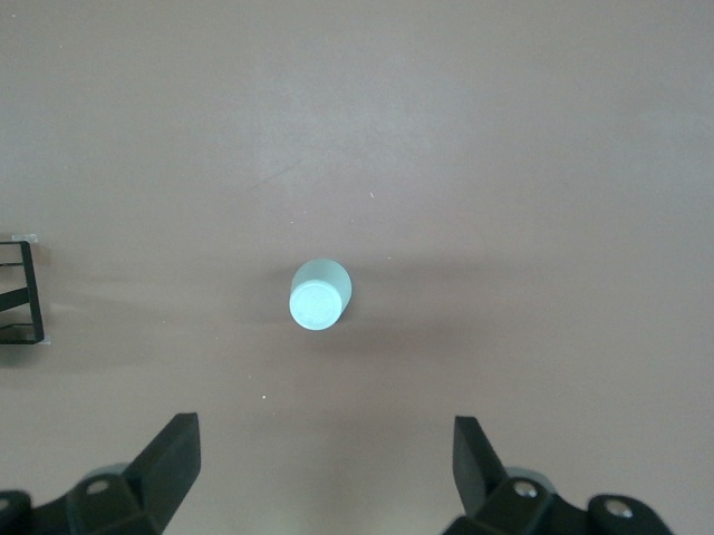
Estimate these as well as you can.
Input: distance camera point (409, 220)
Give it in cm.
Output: 52.9 cm
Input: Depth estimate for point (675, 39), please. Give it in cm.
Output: 49.1 cm
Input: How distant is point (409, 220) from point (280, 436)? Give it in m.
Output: 0.337 m
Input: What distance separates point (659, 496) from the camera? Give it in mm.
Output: 599 mm
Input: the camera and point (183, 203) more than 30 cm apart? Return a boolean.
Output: true
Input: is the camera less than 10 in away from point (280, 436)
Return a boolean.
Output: false
